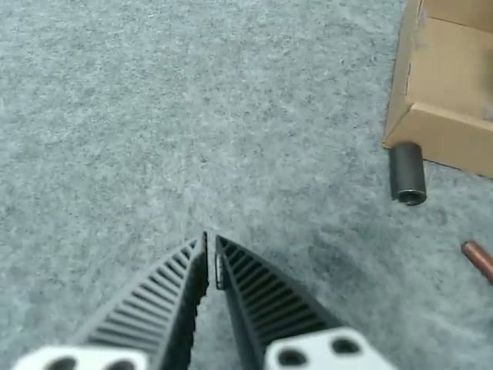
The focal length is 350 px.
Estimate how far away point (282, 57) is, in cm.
24.9
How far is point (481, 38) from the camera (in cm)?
27.9
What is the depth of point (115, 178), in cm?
20.3
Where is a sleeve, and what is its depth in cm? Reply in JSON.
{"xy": [407, 173], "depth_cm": 19.8}
